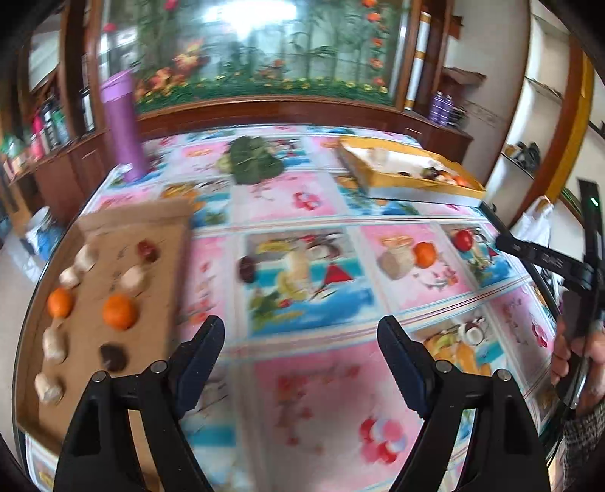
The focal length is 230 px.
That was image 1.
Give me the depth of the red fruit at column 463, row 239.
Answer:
27.8 cm
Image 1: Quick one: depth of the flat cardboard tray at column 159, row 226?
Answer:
26.4 cm
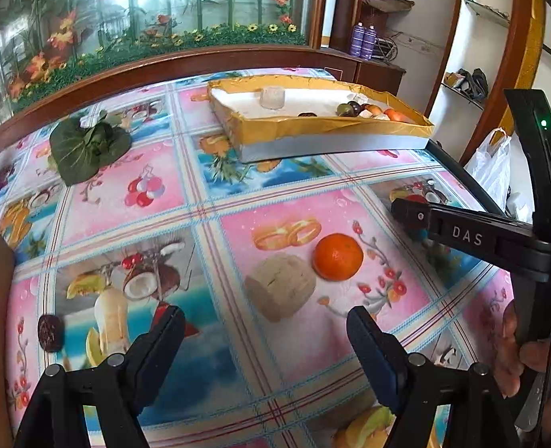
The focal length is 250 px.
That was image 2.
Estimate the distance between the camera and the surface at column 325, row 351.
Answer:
12.7 cm
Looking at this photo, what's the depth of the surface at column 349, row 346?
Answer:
13.0 cm
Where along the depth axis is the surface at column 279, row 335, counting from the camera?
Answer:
13.2 cm
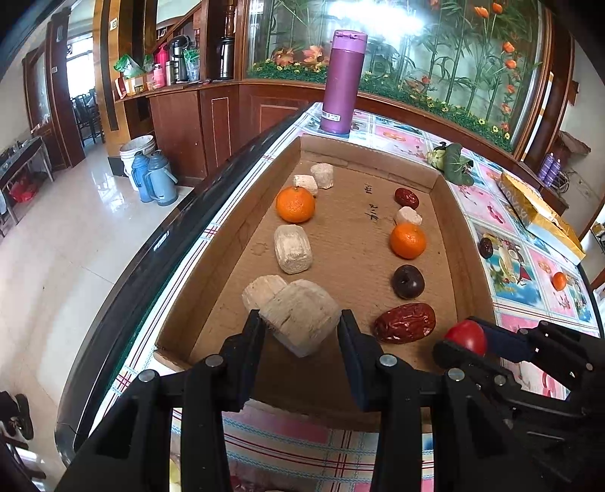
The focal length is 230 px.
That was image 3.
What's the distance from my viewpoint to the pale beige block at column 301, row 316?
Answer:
10.5 cm
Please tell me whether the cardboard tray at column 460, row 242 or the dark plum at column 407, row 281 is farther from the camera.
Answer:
the cardboard tray
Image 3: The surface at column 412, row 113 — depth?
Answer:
97.6 cm
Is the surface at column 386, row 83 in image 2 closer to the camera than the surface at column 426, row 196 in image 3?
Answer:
no
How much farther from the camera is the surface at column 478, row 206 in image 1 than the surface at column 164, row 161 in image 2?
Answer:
16.1 cm
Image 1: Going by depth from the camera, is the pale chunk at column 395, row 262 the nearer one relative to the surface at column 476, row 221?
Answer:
yes
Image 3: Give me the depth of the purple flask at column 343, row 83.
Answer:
33.5 cm
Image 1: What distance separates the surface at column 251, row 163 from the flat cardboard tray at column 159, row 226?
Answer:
17.1 cm
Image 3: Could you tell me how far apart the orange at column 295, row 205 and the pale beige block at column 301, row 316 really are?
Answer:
12.0 cm
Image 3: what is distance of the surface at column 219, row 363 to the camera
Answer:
7.5 cm
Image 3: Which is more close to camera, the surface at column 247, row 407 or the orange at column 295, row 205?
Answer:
the surface at column 247, row 407
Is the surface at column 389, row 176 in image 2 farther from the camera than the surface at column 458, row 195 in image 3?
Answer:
no
